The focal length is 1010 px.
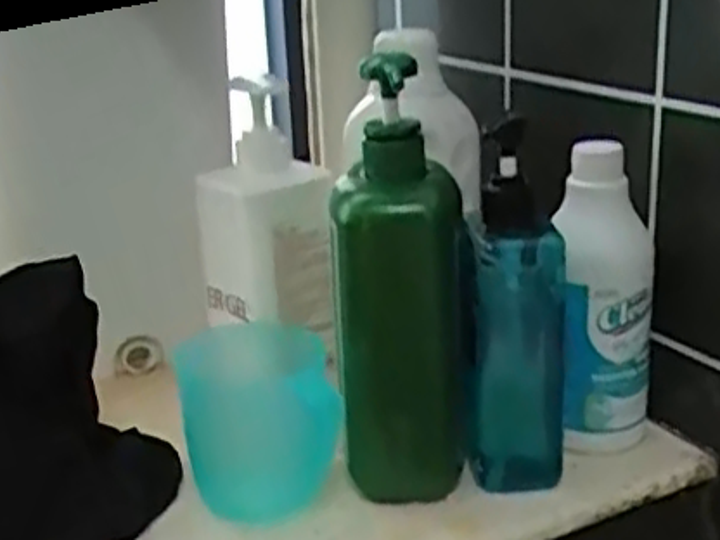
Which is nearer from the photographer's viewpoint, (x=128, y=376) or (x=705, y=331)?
(x=705, y=331)

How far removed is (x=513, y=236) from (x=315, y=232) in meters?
0.14

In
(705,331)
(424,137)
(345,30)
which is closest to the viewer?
(424,137)

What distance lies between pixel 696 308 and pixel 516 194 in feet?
0.50

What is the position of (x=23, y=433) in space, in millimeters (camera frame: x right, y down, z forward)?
(-174, 84, 523)

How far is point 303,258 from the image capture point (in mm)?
648

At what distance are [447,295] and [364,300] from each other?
0.04 m

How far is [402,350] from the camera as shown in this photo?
1.816ft

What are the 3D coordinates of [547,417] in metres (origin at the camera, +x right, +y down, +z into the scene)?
(0.110, 0.087, 0.595)

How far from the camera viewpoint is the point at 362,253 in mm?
545

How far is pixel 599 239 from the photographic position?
1.947 ft

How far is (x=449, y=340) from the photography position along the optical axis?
555mm

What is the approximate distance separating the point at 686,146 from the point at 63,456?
1.289 feet

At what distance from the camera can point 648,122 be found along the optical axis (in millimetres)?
605

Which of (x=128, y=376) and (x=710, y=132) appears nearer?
(x=710, y=132)

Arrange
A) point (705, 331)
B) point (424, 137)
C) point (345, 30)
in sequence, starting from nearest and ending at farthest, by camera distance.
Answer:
point (424, 137) → point (705, 331) → point (345, 30)

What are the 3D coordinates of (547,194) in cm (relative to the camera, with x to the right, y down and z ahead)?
(11.0, -4.4, 59.4)

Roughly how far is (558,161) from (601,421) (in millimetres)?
159

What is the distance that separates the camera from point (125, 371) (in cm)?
77.3

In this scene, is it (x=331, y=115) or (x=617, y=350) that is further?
(x=331, y=115)

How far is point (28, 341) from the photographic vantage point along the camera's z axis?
527mm

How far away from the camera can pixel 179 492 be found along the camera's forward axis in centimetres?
59.3

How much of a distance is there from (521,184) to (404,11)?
287mm
